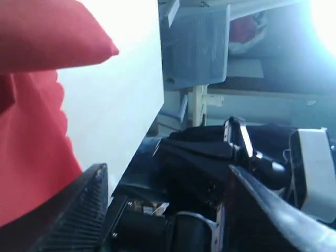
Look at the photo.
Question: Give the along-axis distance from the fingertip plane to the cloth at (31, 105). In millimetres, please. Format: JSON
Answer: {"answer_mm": 143}

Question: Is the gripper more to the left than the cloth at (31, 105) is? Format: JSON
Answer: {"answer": false}

